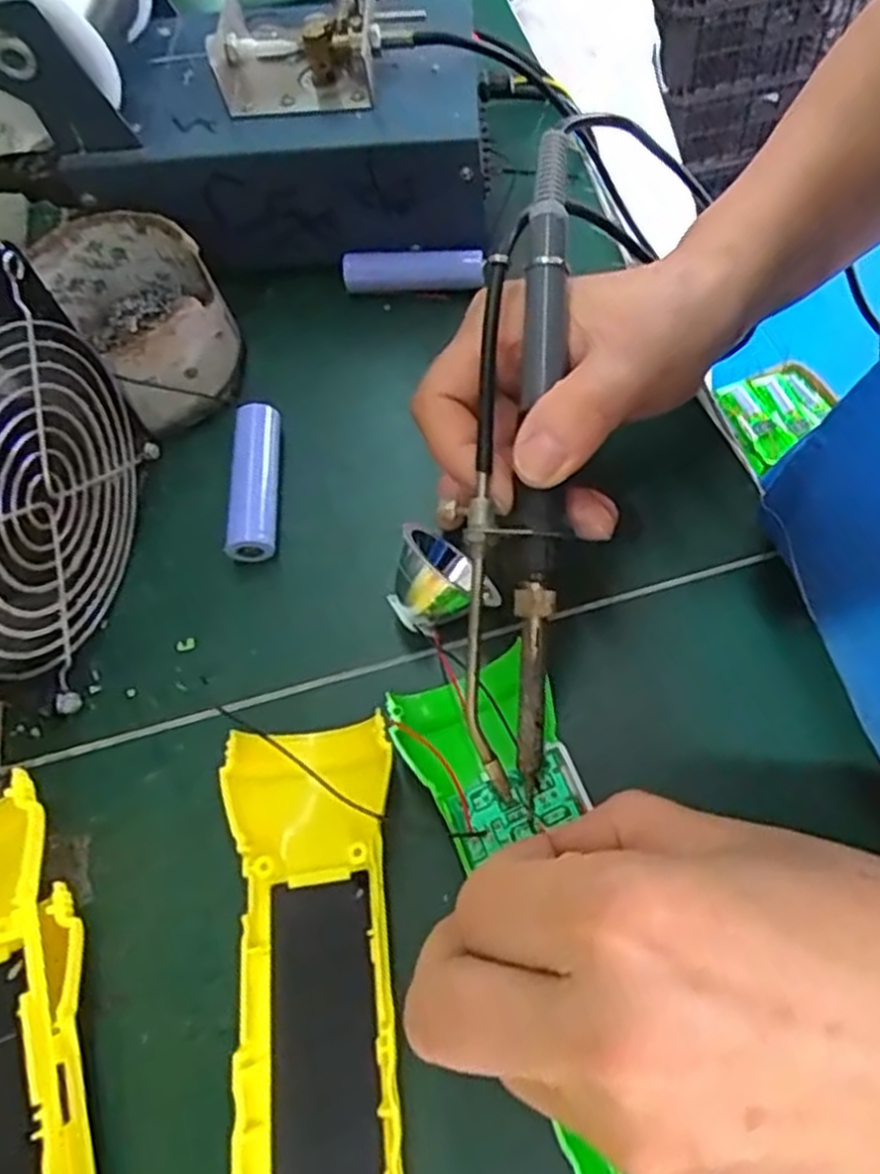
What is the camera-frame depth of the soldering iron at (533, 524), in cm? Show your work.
Edge pixels: (545, 131), (528, 803)
True size across the view ≈ 21.1 cm
Size in pixels = √((545 − 528)² + (803 − 131)²) = 672 px
Focal length ≈ 790 px
Depth = focal length × true size / size in pixels = 790 × 21.1 / 672 = 24.8 cm
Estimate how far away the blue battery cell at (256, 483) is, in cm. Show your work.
Edge pixels: (260, 403), (249, 564)
True size across the view ≈ 6.5 cm
Size in pixels = √((260 − 249)² + (564 − 403)²) = 161 px
Depth = focal length × true size / size in pixels = 790 × 6.5 / 161 = 31.9 cm
